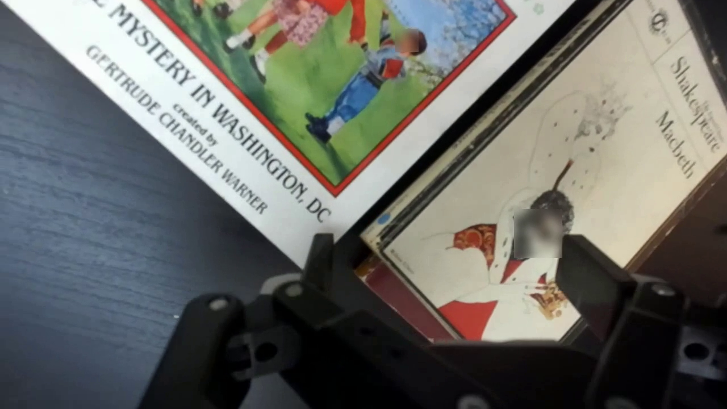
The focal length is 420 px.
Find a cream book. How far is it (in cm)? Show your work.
Pixel: (597, 148)
Opposite edges: (434, 314), (708, 44)
Apparent size = √((708 - 434)² + (314 - 44)²) = 385 px
Physical size ≈ 17.7 cm
Depth = focal length · physical size / apparent size = 420 · 17.7 / 385 = 19.3 cm
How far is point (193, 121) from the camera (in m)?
0.15
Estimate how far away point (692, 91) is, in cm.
19.5
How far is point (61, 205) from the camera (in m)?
0.15
